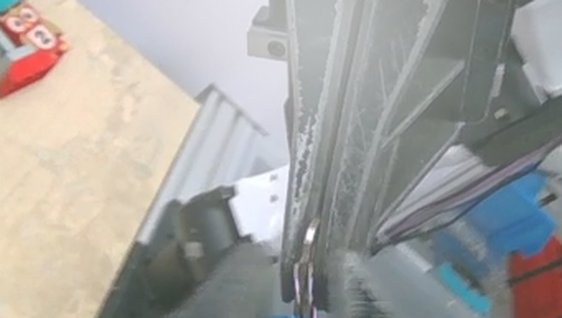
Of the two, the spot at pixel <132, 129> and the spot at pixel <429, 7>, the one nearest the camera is the spot at pixel <429, 7>.
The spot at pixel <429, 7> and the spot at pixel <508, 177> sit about 77.6cm from each other.
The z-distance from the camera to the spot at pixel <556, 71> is 46.8cm.
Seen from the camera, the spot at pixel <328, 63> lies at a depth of 16.1cm.
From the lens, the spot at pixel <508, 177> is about 88.6cm away.
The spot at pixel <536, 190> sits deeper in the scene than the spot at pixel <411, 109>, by 97.9cm.
